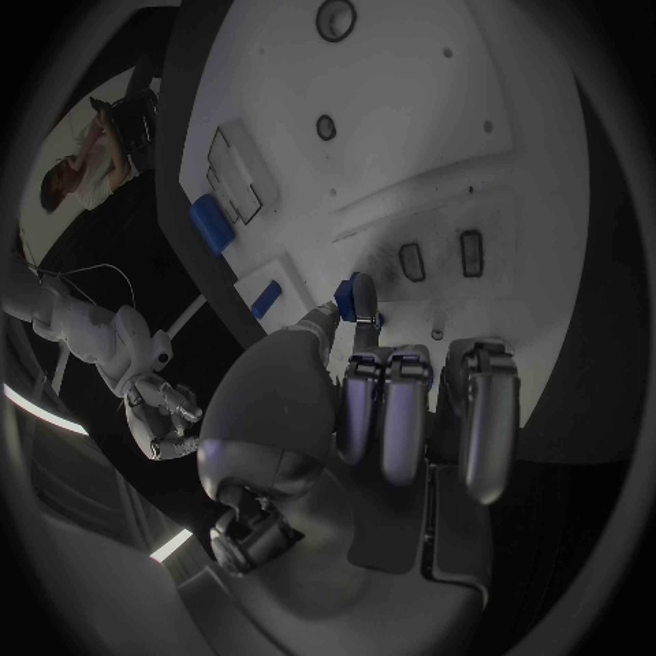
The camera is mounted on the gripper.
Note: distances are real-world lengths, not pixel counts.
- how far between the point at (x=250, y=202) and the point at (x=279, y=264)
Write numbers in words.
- Six centimetres
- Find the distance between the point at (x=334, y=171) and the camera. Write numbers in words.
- Ten centimetres
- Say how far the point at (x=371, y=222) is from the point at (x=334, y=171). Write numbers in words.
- Four centimetres
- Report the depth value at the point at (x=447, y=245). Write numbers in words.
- Nine centimetres
